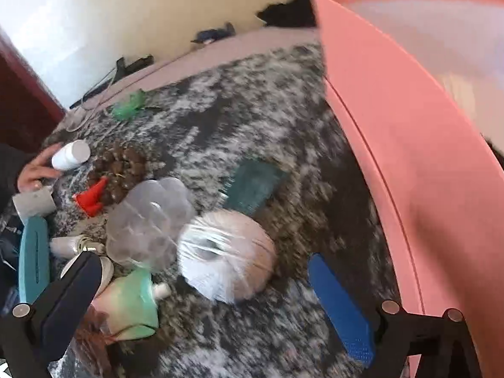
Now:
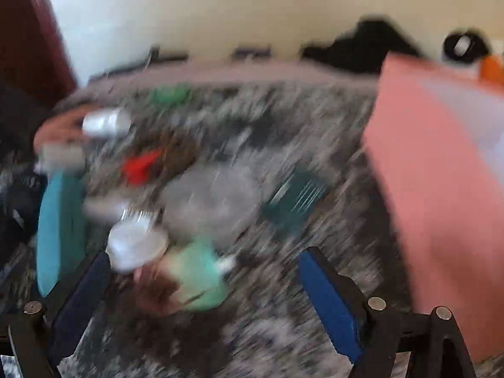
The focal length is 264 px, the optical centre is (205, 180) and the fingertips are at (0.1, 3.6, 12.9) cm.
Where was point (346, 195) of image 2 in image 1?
[302, 185]
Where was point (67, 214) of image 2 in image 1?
[31, 260]
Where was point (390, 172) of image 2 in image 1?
[360, 143]
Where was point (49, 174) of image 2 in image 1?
[22, 220]
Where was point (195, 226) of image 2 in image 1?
[136, 252]
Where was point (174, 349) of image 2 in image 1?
[121, 376]
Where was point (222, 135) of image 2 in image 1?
[170, 139]
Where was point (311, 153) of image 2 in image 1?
[261, 138]
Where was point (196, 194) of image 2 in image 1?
[136, 215]
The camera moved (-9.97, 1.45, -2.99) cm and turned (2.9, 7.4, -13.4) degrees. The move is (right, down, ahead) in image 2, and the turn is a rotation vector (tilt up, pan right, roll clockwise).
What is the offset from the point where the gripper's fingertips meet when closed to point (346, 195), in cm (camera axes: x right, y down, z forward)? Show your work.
Same point in image 1: (302, 185)
Lens distortion: too large to triangulate
Depth by eye ≈ 25.0 cm
Right of the camera ≈ 14.9 cm
Down from the camera ≈ 1.6 cm
From the fingertips = (right, down, depth) - fingertips = (14.9, 1.6, 25.0) - (0.1, 3.6, 12.9) = (14.8, -2.0, 12.1) cm
Is that point where the fingertips would close? no
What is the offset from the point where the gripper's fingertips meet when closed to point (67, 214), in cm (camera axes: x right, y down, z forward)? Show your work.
Same point in image 1: (31, 260)
Lens distortion: too large to triangulate
Depth by eye ≈ 23.7 cm
Right of the camera ≈ -13.9 cm
Down from the camera ≈ 3.4 cm
From the fingertips = (right, down, depth) - fingertips = (-13.9, 3.4, 23.7) - (0.1, 3.6, 12.9) = (-14.0, -0.2, 10.8) cm
Is that point where the fingertips would close? no
